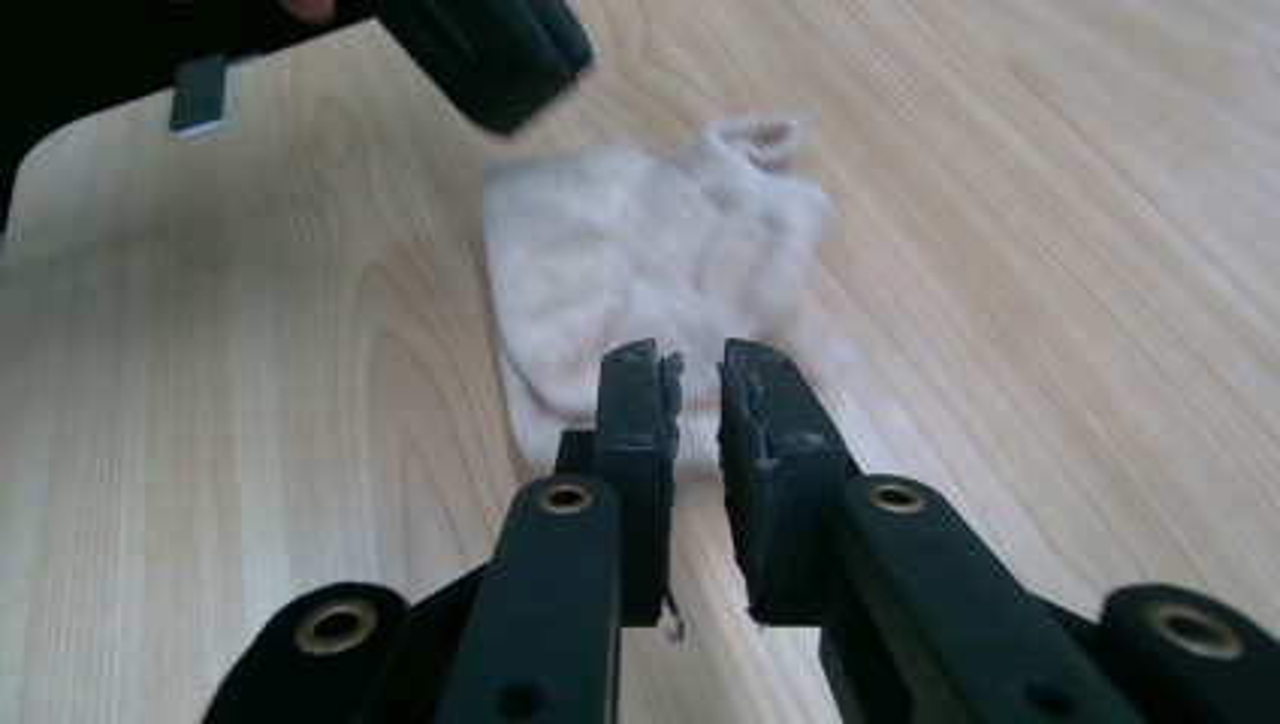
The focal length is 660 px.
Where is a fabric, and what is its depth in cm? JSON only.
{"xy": [650, 248], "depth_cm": 18.9}
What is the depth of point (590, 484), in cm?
7.3
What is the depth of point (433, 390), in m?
0.178
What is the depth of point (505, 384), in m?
0.176
